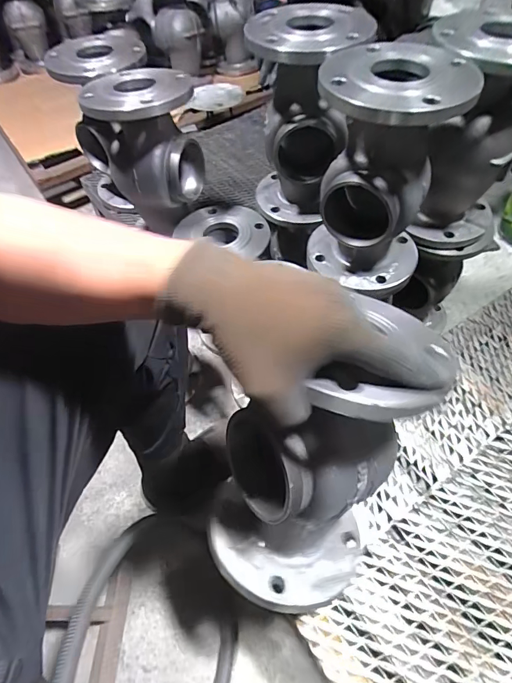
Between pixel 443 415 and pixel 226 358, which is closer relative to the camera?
pixel 226 358

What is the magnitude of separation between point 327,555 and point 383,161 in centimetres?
48.4

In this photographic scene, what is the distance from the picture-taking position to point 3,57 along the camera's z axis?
1.637 m

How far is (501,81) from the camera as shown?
50.6cm

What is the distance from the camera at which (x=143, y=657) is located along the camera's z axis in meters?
0.609

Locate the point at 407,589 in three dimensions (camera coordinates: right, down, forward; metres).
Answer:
(0.179, 0.293, 0.468)

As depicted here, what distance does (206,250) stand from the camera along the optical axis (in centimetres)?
25.3

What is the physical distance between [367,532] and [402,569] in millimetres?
55

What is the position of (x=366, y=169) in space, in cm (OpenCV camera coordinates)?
(14.3, -22.3, 51.5)

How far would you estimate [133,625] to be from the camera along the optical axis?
0.632 metres

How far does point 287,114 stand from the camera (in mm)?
606

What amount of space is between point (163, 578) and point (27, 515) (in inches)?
14.70

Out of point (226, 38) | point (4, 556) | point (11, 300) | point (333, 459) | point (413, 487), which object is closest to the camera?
point (11, 300)

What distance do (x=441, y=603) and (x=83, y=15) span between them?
74.02 inches

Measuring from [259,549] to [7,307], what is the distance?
1.102ft

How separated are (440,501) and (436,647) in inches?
6.29

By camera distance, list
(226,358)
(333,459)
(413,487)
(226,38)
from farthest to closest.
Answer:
(226,38) → (413,487) → (333,459) → (226,358)

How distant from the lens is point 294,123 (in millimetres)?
606

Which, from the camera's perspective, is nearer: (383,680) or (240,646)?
(383,680)

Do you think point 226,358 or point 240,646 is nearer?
point 226,358

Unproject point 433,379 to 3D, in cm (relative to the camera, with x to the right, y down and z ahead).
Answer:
(12.1, 2.6, 26.9)

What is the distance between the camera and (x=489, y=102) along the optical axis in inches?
21.01

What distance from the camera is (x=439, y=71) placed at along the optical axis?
44.0 centimetres
